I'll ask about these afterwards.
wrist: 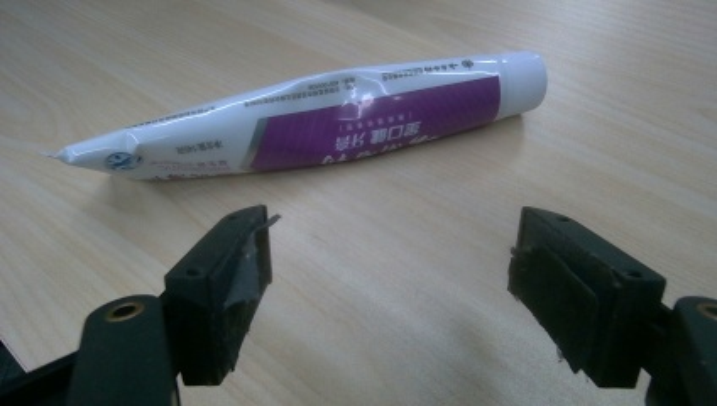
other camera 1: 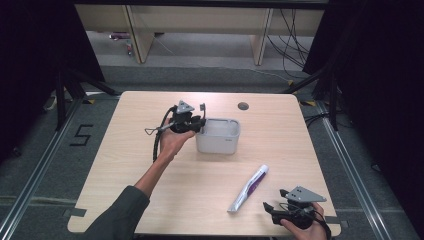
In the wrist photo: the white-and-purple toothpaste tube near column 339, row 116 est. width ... 35 millimetres
